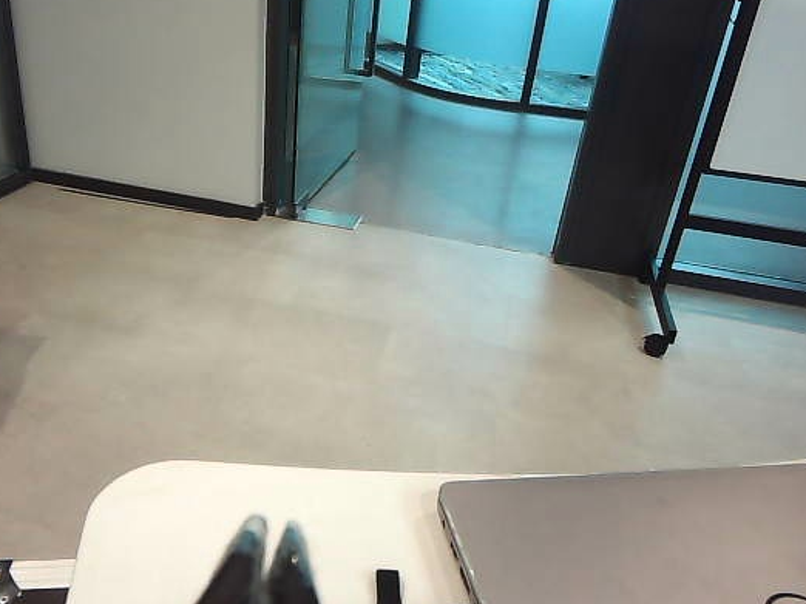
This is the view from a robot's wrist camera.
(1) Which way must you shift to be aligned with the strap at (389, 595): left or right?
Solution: Right, that's it.
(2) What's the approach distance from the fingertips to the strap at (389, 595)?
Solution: Estimated 18 cm.
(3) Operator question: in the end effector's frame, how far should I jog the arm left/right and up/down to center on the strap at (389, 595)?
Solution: Shift 4 cm right and 25 cm down.
